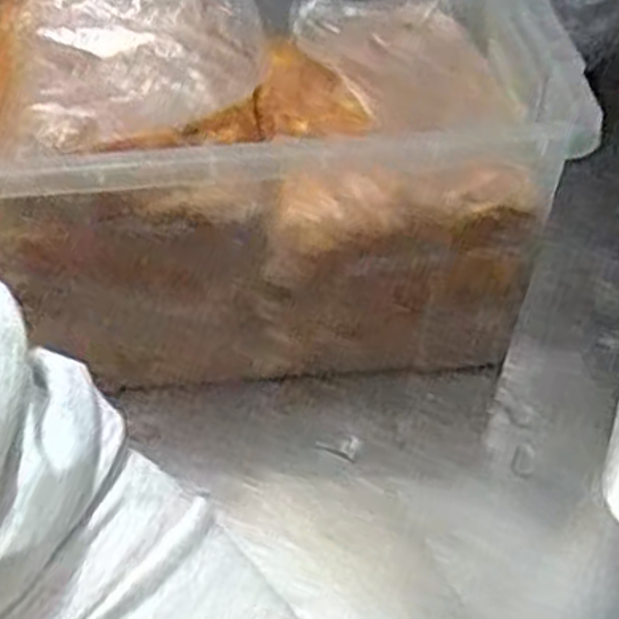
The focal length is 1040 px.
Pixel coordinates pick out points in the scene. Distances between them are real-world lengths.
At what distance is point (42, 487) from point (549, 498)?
1.805ft

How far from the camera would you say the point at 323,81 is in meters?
0.766

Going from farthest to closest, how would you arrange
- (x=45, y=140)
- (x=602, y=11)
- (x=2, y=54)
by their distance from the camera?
(x=602, y=11)
(x=2, y=54)
(x=45, y=140)

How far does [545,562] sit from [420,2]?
1.419 feet

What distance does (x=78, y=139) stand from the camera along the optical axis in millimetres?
613

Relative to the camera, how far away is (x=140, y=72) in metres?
0.670

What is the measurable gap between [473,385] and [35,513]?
586 mm

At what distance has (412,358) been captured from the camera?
2.632 ft

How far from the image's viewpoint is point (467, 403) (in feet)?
2.649

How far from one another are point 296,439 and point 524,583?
18.2 cm

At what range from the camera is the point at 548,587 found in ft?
2.329

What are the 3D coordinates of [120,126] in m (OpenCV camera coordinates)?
(-0.115, -0.112, 0.620)

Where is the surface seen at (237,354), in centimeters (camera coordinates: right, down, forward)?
(-5.4, 3.3, 76.9)

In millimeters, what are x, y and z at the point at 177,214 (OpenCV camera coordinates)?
(-85, -61, 658)

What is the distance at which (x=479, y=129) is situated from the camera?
26.98 inches

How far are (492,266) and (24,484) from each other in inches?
20.48

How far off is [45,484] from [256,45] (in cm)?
51.9

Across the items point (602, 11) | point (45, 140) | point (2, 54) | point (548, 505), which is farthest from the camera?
point (602, 11)

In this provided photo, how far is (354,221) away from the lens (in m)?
0.688

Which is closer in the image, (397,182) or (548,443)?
(397,182)

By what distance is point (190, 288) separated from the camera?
710mm

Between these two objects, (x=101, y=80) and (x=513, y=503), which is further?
(x=513, y=503)

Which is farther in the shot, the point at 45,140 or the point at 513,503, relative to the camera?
the point at 513,503
